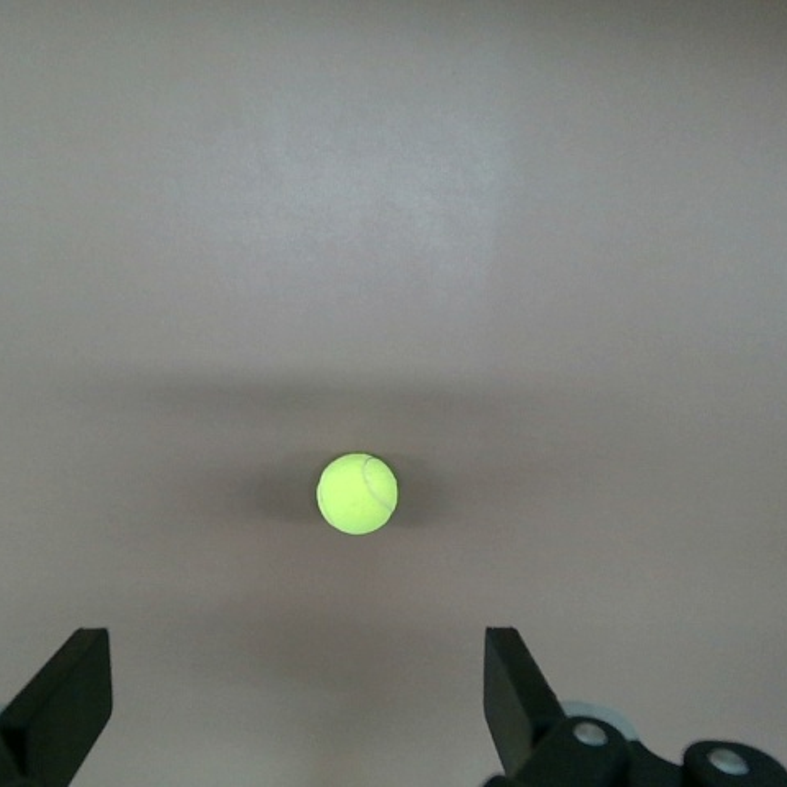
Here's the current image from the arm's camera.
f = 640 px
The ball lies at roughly 47.3cm from the camera.
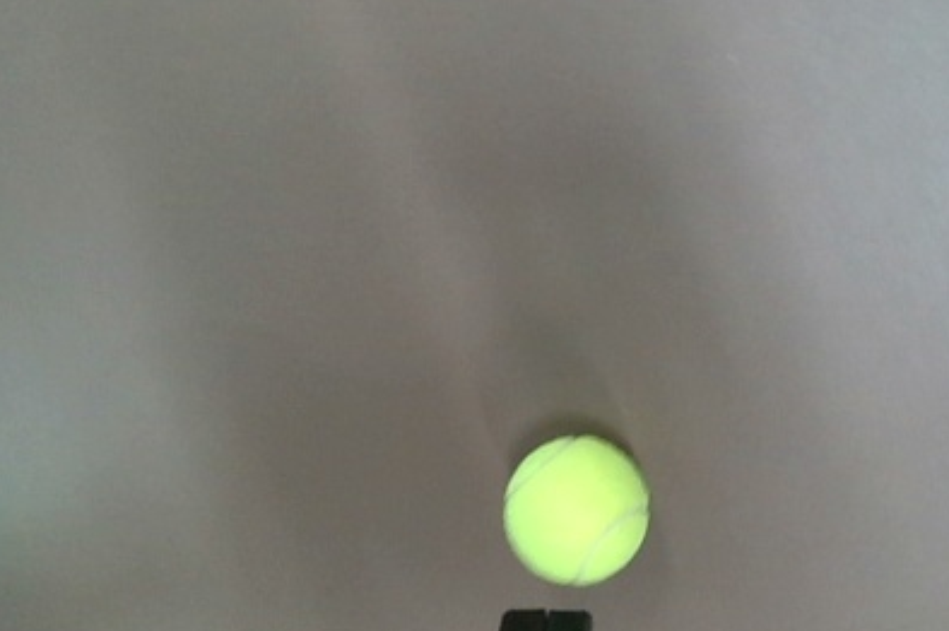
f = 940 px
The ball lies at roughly 39.8cm from the camera.
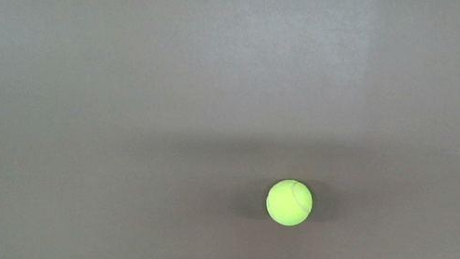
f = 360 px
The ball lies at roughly 47.1cm from the camera.
